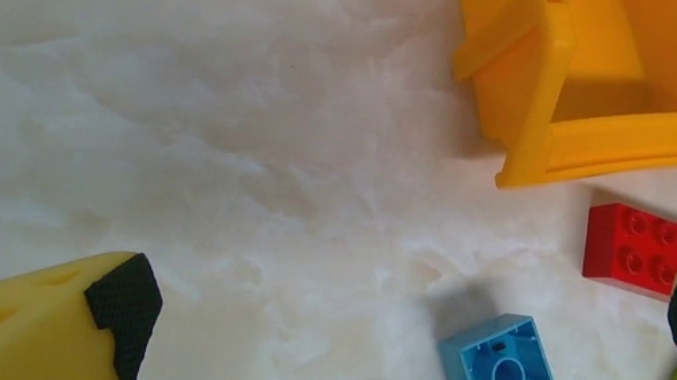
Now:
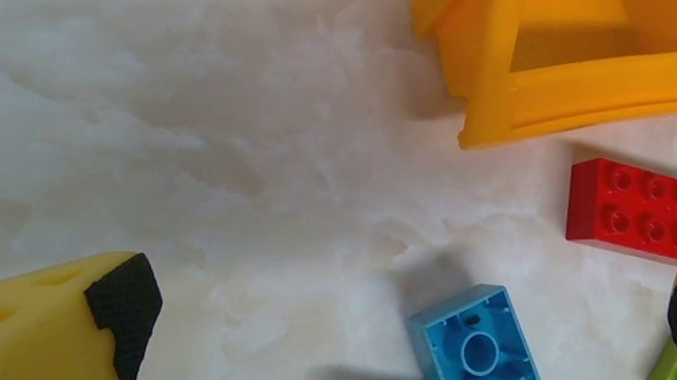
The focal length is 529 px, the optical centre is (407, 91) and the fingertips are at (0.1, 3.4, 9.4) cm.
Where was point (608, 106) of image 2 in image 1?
[630, 157]
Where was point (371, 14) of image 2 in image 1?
[415, 57]
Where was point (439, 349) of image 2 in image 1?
[472, 372]
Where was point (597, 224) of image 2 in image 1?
[614, 264]
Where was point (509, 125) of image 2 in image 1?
[543, 169]
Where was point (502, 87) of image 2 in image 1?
[542, 136]
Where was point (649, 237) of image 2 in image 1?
[660, 279]
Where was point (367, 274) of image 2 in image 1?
[404, 299]
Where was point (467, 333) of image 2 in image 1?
[497, 358]
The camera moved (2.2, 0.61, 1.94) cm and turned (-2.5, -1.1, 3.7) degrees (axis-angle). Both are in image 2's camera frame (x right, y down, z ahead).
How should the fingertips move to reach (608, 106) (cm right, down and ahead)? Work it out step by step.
In image 1: (630, 157)
Lens distortion: small
With the camera's turn undone = (630, 157) rotated by (2.5, 1.1, -3.7) degrees = (644, 119)
Parallax in x = 644 − 608 = 36 px
Pixels from centre = 644 − 407 = 237 px
Depth = (focal length × move right − pixels from centre × move ahead) / parallax = (529 × 2.2 − 237 × 1.94) / 36 = (1163.8 − 459.78) / 36 = 704.02 / 36 = 19.6 cm
Right of the camera = (x − centre x) × depth / focal length = (608 − 407) × 19.6 / 529 = 7.4 cm
Down from the camera = (y − centre y) × depth / focal length = (106 − 91) × 19.6 / 529 = 0.6 cm
Offset = (right, down, depth) − fingertips = (7.4, 0.6, 19.6) − (0.1, 3.4, 9.4) = (7.3, -2.8, 10.2) cm
If I closed now, would that point be between the fingertips? no
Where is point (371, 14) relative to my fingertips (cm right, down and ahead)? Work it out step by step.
In image 1: (415, 57)
Lens distortion: small
With the camera's turn undone = (415, 57) rotated by (2.5, 1.1, -3.7) degrees = (422, 33)
Parallax in x = 422 − 371 = 51 px
Pixels from centre = 422 − 407 = 15 px
Depth = (focal length × move right − pixels from centre × move ahead) / parallax = (529 × 2.2 − 15 × 1.94) / 51 = (1163.8 − 29.1) / 51 = 1134.7 / 51 = 22.2 cm
Right of the camera = (x − centre x) × depth / focal length = (371 − 407) × 22.2 / 529 = -1.5 cm
Down from the camera = (y − centre y) × depth / focal length = (14 − 91) × 22.2 / 529 = -3.2 cm
Offset = (right, down, depth) − fingertips = (-1.5, -3.2, 22.2) − (0.1, 3.4, 9.4) = (-1.6, -6.6, 12.8) cm
If I closed now, would that point be between the fingertips? no
